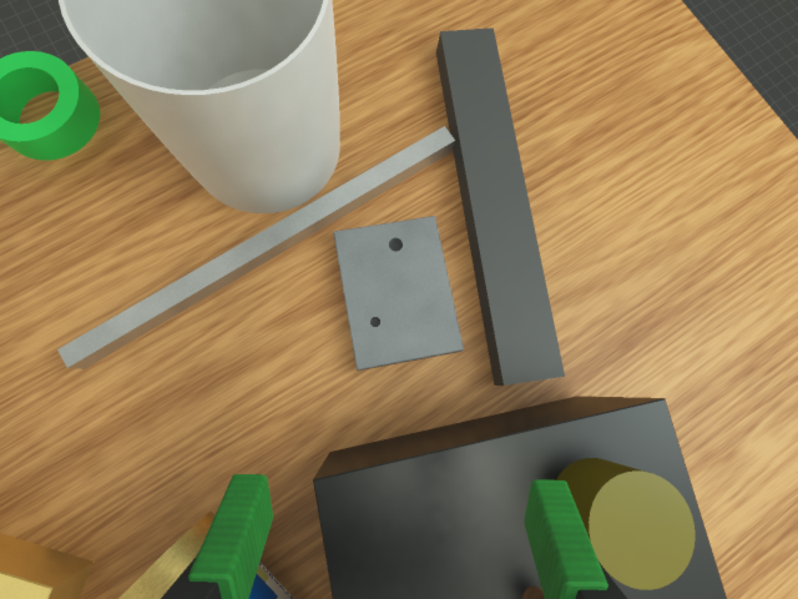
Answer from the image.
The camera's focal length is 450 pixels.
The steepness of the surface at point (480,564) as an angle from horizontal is 0°.
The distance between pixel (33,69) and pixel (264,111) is 6.6 inches.
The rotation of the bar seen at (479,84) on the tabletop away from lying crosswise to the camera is 82°.
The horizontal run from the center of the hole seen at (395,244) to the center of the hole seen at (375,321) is 1.6 inches.
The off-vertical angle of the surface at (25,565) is 0°.
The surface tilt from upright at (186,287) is 89°.
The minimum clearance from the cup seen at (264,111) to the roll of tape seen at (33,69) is 1.9 inches.
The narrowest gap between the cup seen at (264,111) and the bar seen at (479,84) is 2.5 inches.
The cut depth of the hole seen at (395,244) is 0.3 inches.
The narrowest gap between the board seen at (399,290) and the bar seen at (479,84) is 0.6 inches.
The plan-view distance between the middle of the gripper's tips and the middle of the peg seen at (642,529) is 2.9 inches.
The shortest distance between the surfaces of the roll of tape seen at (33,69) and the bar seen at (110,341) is 3.8 inches.
